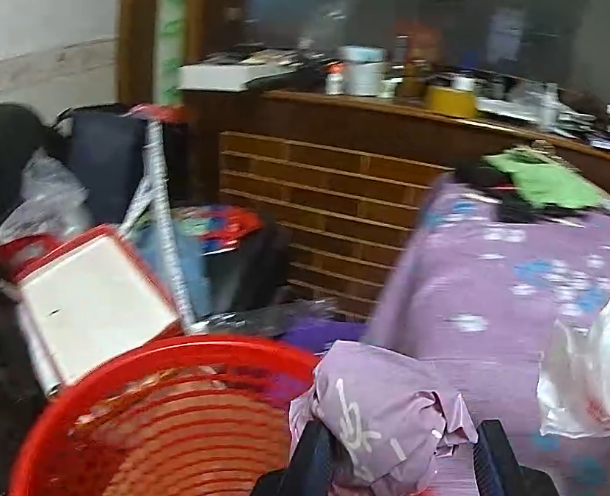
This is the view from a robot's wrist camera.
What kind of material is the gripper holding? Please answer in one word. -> Plastic
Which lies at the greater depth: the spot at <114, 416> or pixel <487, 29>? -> Pixel <487, 29> lies farther out.
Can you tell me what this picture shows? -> It shows a cluttered room with a red plastic basket in front, a purple floral cloth on the right, and a wooden ledge crowded with bottles and other items at the back.
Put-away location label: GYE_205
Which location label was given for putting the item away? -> The location label given is GYE_205.
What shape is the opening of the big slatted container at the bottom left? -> Its opening is round.
